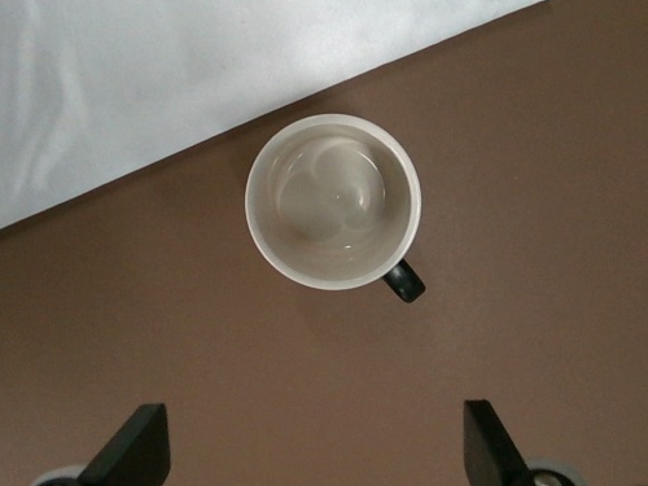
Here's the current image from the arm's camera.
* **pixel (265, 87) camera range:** 34.7 cm
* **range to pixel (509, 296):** 36.3 cm
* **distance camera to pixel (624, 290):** 35.9 cm
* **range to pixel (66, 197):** 36.0 cm
